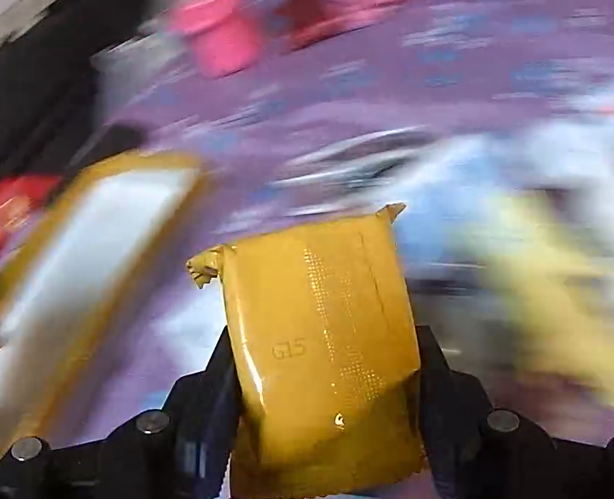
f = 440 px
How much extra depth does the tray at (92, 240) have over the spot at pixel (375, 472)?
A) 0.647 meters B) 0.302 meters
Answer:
B
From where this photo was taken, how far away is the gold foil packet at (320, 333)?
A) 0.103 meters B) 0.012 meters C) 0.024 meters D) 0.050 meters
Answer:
A
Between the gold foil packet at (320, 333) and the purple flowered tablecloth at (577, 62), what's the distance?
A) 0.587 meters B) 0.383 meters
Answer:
B
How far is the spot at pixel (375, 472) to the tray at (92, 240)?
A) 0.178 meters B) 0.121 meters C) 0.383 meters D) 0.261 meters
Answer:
C
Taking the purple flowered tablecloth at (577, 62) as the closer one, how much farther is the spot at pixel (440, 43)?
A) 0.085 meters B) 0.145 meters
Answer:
A
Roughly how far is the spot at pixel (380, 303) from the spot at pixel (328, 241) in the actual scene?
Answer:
0.021 meters.
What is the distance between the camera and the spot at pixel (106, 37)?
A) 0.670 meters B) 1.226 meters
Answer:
B
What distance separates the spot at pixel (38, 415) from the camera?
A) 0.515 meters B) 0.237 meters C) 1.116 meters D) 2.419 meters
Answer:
B
